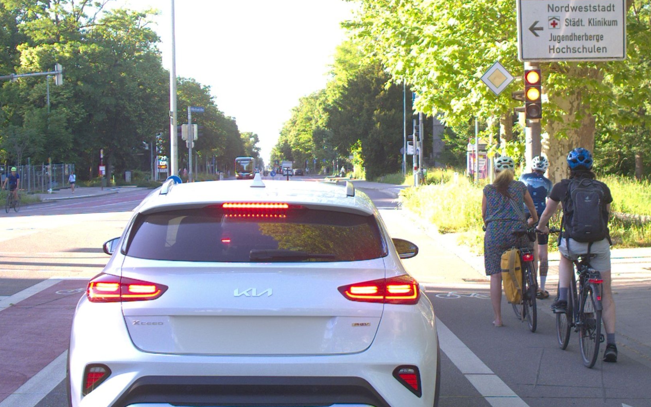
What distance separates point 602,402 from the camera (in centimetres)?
943

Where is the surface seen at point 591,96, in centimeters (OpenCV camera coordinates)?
(499, -198, 2565)

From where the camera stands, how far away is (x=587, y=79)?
25.6 meters

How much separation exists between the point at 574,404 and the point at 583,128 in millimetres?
16437

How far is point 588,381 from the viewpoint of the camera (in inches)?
408

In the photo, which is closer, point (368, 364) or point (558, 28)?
point (368, 364)

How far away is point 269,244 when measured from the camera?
20.3ft

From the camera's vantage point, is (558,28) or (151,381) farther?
(558,28)

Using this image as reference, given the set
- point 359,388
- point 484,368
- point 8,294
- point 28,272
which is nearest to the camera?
point 359,388

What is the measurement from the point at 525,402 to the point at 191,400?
366 centimetres

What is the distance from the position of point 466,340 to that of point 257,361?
22.3ft

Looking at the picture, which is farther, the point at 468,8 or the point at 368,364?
the point at 468,8

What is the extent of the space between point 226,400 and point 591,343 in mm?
5680

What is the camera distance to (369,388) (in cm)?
606

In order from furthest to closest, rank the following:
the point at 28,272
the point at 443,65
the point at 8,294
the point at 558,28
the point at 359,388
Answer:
the point at 443,65, the point at 558,28, the point at 28,272, the point at 8,294, the point at 359,388

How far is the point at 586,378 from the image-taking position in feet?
34.5

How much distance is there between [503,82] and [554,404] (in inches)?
534

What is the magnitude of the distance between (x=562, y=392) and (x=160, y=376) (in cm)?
447

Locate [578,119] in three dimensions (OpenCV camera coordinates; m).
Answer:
(4.76, -1.57, 25.67)

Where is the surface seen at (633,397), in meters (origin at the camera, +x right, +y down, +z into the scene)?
(2.18, 1.36, 9.67)

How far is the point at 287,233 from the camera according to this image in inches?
254

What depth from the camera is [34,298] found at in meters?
16.4

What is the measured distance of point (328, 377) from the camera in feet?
20.0
